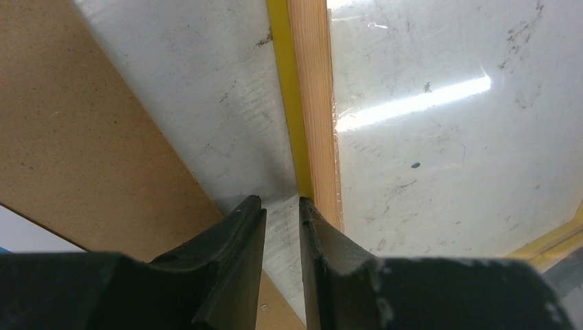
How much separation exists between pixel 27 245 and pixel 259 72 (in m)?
0.11

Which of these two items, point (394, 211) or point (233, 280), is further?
point (394, 211)

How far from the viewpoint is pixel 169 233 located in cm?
13.6

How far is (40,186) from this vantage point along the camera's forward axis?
10.7 cm

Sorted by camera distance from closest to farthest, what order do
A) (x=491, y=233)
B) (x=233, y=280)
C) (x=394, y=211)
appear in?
(x=233, y=280) → (x=394, y=211) → (x=491, y=233)

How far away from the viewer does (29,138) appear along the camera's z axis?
99 mm

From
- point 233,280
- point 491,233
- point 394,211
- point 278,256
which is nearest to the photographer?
point 233,280

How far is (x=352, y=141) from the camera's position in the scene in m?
0.16

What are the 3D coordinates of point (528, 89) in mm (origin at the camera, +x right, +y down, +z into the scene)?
(158, -53, 195)

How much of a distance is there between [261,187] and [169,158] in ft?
0.15

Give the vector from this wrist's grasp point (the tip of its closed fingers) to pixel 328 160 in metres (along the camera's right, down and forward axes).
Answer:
(0.025, -0.021, 0.003)

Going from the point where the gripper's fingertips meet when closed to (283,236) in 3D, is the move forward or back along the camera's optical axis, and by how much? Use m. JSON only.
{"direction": "forward", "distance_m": 0.021}

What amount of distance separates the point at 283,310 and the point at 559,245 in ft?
1.15

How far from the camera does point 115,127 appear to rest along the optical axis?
107 mm

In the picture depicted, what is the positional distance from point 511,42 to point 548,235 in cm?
27.1

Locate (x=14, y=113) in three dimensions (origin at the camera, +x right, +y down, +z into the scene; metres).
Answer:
(-0.088, -0.018, 0.094)

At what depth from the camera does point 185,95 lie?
114 mm

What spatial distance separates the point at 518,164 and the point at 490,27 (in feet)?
0.42

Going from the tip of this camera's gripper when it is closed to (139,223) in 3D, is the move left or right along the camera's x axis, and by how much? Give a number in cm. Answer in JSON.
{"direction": "left", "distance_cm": 6.0}

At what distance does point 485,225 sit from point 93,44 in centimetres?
30.1

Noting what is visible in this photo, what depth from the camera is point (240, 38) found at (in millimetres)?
113

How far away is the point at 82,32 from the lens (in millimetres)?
92

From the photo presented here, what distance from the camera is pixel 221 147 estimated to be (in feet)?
0.43

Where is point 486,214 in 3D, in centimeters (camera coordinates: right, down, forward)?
(16.7, 3.9, 25.1)

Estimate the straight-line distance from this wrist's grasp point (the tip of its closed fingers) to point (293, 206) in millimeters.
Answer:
15

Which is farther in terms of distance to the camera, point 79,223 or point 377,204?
point 377,204

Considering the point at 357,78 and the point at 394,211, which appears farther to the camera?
the point at 394,211
